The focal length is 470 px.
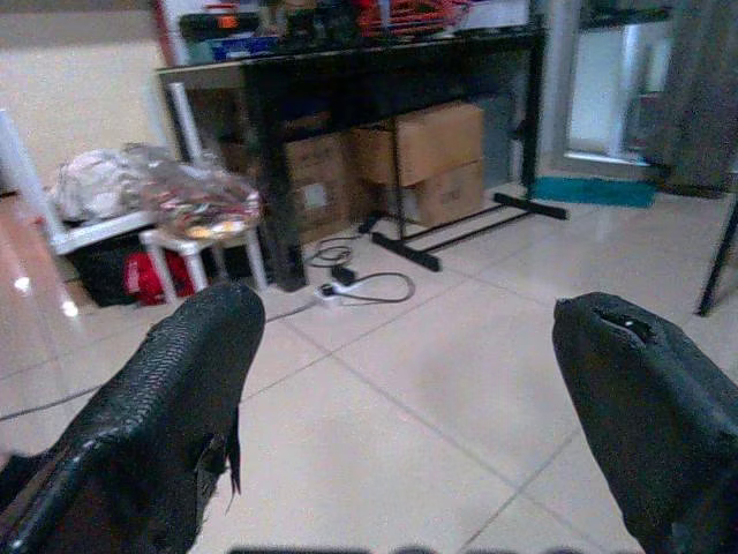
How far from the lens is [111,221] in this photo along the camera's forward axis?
1.419 m

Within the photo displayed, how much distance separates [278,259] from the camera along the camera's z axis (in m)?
1.446

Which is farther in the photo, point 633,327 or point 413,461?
point 413,461

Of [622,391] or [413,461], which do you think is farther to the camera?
[413,461]

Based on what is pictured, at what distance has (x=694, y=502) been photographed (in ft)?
0.208

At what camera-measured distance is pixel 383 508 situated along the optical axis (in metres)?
0.802

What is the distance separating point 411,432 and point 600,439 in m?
0.898

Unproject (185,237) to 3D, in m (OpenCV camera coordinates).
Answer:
(-0.518, -0.106, 1.269)

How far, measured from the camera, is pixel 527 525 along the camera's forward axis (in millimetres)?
755

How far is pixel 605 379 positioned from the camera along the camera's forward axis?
80 millimetres

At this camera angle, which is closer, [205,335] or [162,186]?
[205,335]

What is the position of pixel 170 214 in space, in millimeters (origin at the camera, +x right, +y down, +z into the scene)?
(-550, -166, 1249)

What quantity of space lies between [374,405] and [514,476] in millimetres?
313

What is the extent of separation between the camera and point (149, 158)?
130.4 centimetres

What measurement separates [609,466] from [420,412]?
0.932 metres

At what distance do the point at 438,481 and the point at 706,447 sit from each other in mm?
851

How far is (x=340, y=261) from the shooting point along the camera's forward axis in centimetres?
162.3

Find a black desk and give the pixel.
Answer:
(345,68)
